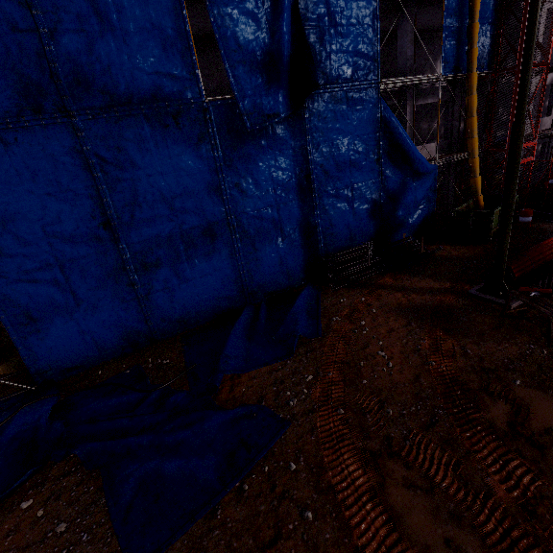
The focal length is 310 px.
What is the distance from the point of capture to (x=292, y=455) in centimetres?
685

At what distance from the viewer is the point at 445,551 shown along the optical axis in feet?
16.5

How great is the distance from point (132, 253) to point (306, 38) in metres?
9.83

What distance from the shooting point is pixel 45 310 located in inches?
389

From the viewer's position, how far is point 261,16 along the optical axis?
404 inches

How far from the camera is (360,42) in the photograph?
12.5 meters

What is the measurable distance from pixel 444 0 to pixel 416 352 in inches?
621

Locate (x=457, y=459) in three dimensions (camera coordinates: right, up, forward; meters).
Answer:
(3.63, -3.67, 6.23)

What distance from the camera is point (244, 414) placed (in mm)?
7955

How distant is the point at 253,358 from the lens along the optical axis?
10.1 meters

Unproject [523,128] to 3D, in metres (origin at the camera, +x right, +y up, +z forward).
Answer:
(7.11, 4.28, 8.93)

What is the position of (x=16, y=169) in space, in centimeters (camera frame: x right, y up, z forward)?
(-735, 303, 858)

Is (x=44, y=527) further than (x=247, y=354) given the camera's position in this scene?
No

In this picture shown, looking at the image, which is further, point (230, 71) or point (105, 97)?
point (230, 71)

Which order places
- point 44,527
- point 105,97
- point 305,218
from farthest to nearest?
point 305,218 > point 105,97 > point 44,527

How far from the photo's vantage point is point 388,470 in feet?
20.6

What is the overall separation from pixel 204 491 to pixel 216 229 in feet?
27.3

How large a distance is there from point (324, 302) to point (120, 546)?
950 centimetres

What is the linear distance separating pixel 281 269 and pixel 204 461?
27.6 feet

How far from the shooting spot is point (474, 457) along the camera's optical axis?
6.22 metres

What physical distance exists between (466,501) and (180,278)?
33.3 feet

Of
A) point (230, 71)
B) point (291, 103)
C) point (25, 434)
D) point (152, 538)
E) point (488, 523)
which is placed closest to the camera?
point (488, 523)
